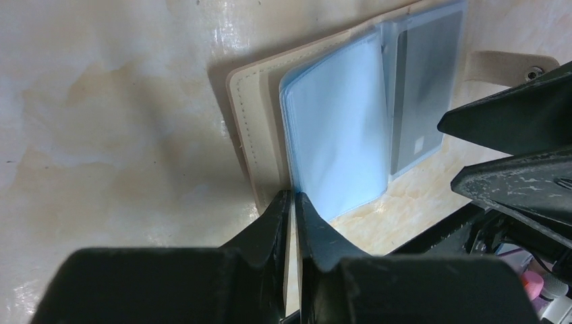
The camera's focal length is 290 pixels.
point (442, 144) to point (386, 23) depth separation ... 0.088 m
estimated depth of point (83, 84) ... 0.088 m
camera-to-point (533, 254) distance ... 0.367 m
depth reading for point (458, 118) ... 0.163 m
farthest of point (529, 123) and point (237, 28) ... Point (529, 123)
